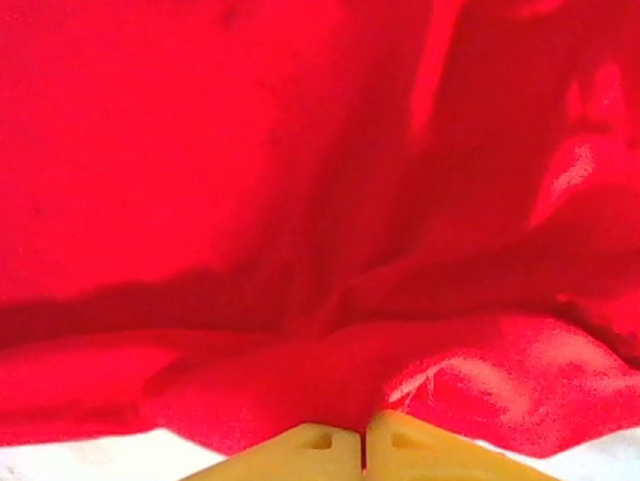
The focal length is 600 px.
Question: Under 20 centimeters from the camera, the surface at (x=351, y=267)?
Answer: no

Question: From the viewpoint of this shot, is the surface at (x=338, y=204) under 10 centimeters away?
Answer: no

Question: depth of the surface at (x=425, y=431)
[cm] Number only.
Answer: 8.1

